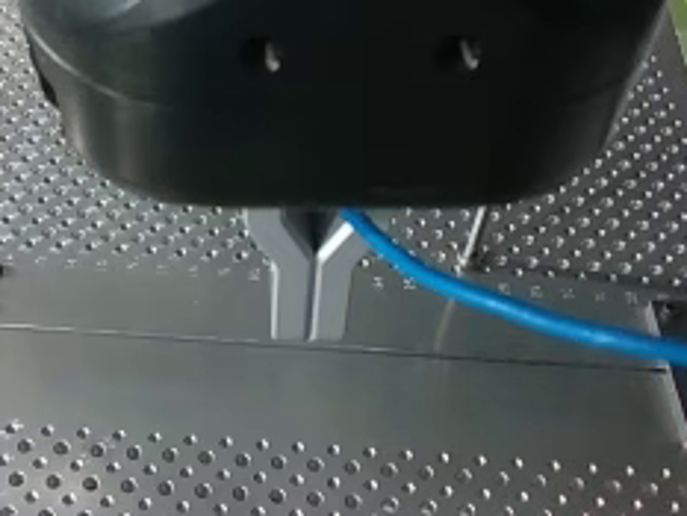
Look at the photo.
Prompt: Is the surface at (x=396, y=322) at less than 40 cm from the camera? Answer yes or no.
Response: no

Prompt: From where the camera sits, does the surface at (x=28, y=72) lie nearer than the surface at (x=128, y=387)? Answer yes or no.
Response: no

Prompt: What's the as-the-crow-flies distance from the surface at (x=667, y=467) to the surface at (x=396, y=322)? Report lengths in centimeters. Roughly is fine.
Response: Looks like 17 cm.

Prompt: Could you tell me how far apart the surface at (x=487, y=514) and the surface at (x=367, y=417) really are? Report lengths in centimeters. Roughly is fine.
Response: Roughly 8 cm in a straight line.

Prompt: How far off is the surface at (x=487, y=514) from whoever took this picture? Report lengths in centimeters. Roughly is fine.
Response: It's about 48 cm away.

